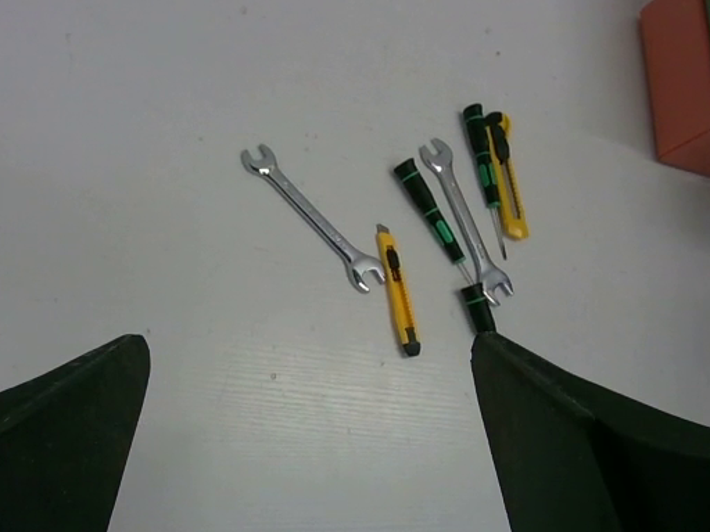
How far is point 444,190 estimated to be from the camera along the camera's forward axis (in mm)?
472

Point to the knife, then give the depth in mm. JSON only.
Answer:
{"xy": [397, 291], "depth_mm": 422}

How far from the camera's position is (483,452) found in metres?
0.414

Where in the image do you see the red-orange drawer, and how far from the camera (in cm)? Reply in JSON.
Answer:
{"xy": [694, 83], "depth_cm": 55.7}

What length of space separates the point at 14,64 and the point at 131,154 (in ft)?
0.323

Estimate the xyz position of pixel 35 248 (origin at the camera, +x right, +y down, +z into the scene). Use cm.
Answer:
(-20.4, -1.1, 33.5)

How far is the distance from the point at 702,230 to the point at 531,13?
11.46 inches

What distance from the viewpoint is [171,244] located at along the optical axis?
0.370 metres

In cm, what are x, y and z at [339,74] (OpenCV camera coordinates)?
(-1.4, -16.3, 46.5)

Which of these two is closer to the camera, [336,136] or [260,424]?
[260,424]

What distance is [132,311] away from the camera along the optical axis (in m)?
0.347

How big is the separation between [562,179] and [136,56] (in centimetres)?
39.0

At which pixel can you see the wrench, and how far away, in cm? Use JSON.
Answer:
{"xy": [312, 219], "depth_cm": 41.3}

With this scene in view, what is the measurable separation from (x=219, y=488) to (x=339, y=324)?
0.139 m

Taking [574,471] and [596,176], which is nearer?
[574,471]

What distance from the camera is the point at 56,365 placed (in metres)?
0.321

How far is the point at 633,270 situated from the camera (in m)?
0.530

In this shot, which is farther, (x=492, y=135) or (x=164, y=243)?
(x=492, y=135)

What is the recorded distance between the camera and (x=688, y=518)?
62 millimetres

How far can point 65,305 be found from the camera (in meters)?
0.333
